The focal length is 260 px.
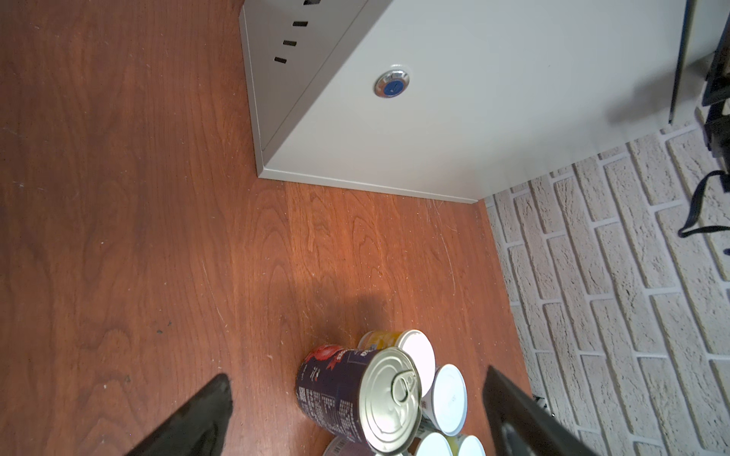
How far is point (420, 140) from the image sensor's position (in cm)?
29.2

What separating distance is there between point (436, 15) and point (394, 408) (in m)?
0.264

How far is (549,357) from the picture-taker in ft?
2.090

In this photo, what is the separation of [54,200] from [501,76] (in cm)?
36.2

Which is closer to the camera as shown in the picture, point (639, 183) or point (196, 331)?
point (196, 331)

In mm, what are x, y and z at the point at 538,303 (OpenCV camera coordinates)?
(460, 156, 653)

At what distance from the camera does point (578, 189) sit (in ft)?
1.937

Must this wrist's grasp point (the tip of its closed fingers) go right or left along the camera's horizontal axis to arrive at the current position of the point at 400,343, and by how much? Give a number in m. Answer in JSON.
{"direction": "right", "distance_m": 0.047}

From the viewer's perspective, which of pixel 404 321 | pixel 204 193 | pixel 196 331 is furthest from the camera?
pixel 404 321

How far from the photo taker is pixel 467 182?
486 mm

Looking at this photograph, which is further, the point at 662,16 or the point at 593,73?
the point at 593,73

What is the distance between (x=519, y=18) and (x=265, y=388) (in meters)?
0.344

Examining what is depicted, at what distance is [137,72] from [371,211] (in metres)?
0.303

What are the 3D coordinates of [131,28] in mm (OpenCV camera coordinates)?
(-222, -192, 251)

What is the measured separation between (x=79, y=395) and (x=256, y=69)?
314 mm

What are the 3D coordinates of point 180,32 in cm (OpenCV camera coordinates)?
(-19.4, -21.1, 28.1)

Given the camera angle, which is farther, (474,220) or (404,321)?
(474,220)

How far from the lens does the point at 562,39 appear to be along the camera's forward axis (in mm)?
189

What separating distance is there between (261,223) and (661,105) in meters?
0.512

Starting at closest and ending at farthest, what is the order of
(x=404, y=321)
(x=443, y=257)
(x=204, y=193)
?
1. (x=204, y=193)
2. (x=404, y=321)
3. (x=443, y=257)

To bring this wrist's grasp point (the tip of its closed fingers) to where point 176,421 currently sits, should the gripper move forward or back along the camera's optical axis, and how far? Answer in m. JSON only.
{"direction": "back", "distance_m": 0.024}

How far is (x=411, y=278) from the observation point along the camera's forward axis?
430mm

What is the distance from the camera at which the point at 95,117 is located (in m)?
0.217

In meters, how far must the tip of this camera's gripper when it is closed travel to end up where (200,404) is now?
0.050

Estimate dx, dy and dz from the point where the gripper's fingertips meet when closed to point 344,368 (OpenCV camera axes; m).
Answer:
(-0.012, 0.055, 0.129)

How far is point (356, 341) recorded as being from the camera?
331mm

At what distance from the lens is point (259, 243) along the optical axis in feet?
0.918
